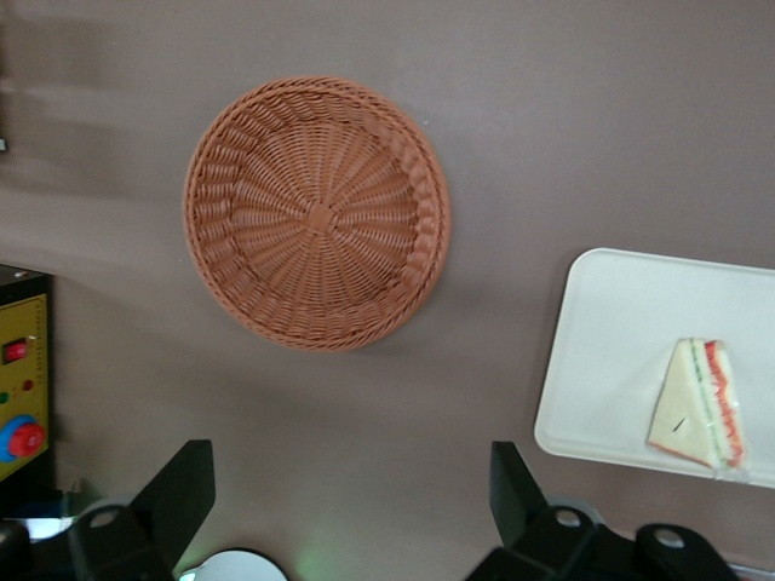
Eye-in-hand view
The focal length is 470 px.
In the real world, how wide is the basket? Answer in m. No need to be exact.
My estimate is 0.29 m.
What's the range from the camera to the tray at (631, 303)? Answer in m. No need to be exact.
Looks like 0.54 m.
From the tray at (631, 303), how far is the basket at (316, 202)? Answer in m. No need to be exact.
I'd say 0.38 m.
